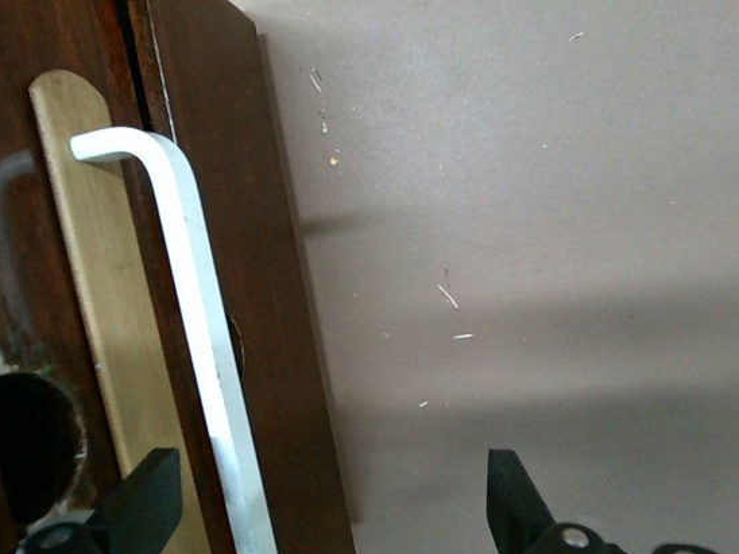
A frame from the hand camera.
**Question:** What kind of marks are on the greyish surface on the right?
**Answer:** Small pale scratches and specks

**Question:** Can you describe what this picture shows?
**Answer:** A pale metal handle on a brass-coloured plate is fixed to dark brown wood with a round hole in it, beside a plain greyish surface with small scuffs, and two black gripper fingers show at the bottom edge.

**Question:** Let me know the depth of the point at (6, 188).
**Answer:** The point at (6, 188) sits about 13.2 centimetres away.

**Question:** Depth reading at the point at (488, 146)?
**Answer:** Its depth is about 27.3 centimetres.

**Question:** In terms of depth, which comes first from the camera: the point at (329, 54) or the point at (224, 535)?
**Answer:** Looks like the point at (224, 535).

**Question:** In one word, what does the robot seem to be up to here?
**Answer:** Opening

